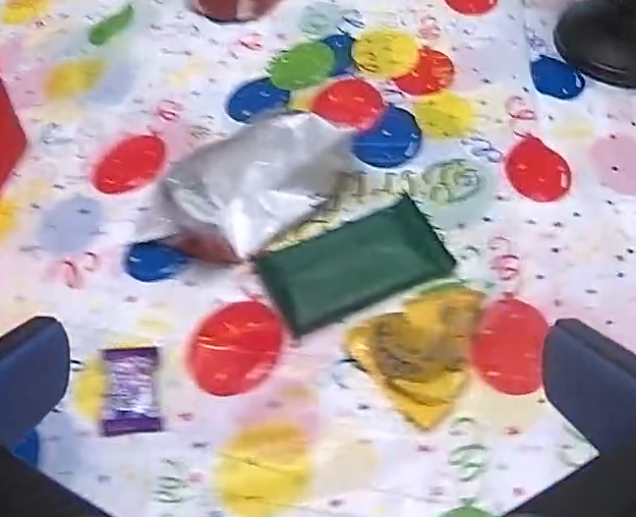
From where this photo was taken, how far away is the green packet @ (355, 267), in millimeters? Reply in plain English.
Maybe 347 mm.

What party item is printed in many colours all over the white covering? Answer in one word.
Balloons

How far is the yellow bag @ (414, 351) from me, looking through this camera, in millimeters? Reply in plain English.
I'd estimate 303 mm.

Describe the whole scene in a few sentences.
Several wrappers and packets, in silver, green, yellow and purple, lie on a white covering with a bright festive print. Two dark gripper fingers reach in from the left and right sides. Parts of a few other objects show at the edges of the view.

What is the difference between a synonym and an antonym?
A synonym is a word with a similar meaning to another word, while an antonym is a word with the opposite meaning.

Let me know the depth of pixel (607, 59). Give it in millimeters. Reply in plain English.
I'd say 431 mm.

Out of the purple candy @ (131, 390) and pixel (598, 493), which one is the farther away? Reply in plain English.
I'd go with the purple candy @ (131, 390).

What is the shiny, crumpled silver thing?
It looks like a foil wrapper or bag.

